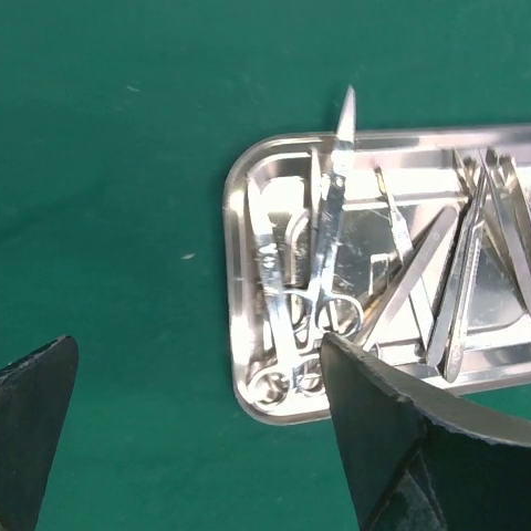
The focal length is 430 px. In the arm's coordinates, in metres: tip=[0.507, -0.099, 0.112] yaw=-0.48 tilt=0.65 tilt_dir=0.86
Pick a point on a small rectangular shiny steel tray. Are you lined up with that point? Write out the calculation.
Small rectangular shiny steel tray: at (511, 349)
Where the gripper would land if lowered straight down: (177, 280)
Error right in the image ≈ 0.224 m
Error up in the image ≈ -0.056 m
Image right, in the arm's axes = (cos(yaw), sin(yaw)) = (cos(-0.48), sin(-0.48)) = (0.887, -0.462)
Image up, in the arm's axes = (-sin(yaw), cos(yaw)) = (0.462, 0.887)
Move = error right × image right + error up × image up = 0.224 × (0.887, -0.462) + (-0.056) × (0.462, 0.887) = (0.173, -0.153) m
Goal = tip + move = (0.507, -0.099) + (0.173, -0.153) = (0.680, -0.252) m
Length of the move = √(0.173² + (-0.153)²) = 0.231 m
Lined up (within 0.02 m)? 0.231 ≥ 0.02, so no
